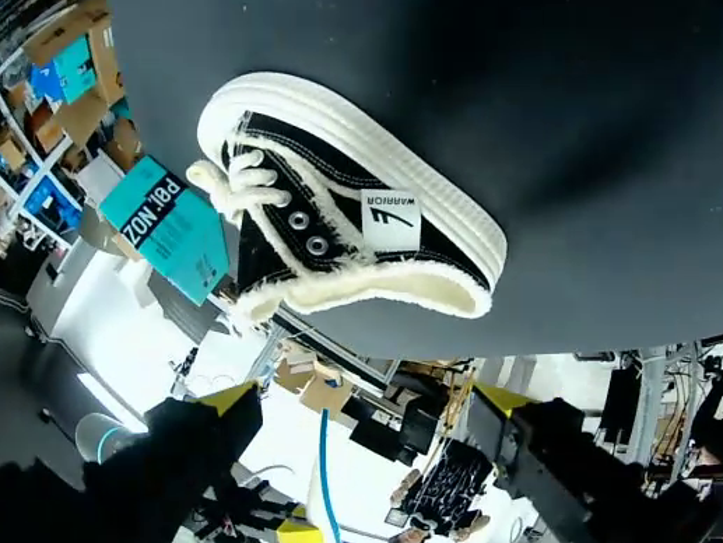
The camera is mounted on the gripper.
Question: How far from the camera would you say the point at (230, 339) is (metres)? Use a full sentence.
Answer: The camera depth at the point at (230, 339) is 2.900m.

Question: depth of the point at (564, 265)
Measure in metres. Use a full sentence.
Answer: In camera coordinates, the point at (564, 265) has a depth of 0.174m.

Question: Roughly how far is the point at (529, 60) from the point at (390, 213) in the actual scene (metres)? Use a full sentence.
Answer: Measured point to point, the point at (529, 60) and the point at (390, 213) are 0.112m apart.

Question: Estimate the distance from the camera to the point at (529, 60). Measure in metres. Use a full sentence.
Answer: The z-distance from the camera to the point at (529, 60) is 0.090m.

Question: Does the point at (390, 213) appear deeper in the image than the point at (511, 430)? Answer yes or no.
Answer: Yes

